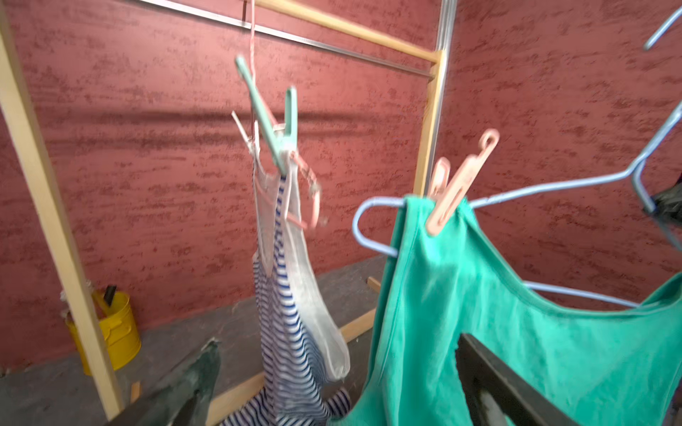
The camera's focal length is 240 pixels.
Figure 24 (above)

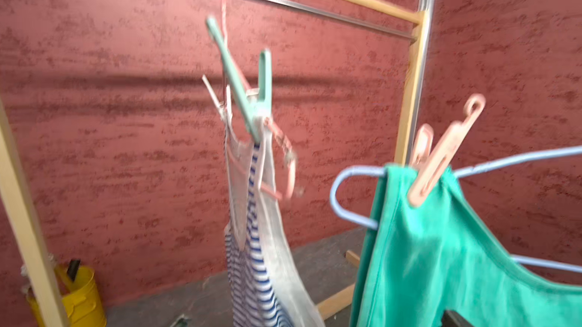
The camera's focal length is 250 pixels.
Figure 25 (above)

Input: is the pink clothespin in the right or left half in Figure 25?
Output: right
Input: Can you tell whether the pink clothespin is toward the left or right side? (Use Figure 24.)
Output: right
